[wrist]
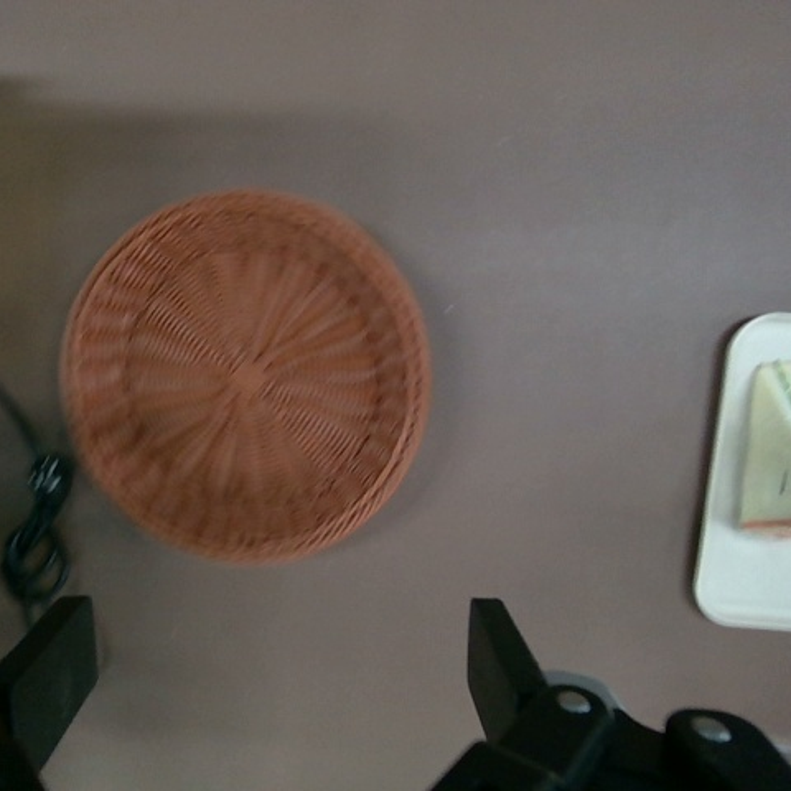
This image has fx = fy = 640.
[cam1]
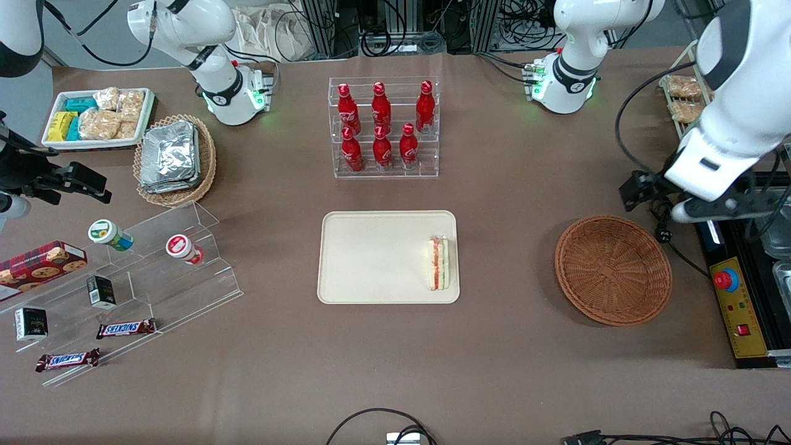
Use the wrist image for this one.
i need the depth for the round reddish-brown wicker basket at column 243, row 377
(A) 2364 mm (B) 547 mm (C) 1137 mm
(B) 547 mm
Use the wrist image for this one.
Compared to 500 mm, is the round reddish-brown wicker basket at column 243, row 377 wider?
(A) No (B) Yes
(A) No
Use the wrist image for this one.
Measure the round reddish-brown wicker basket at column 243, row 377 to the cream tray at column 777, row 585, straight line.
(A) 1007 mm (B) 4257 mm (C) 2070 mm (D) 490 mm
(D) 490 mm
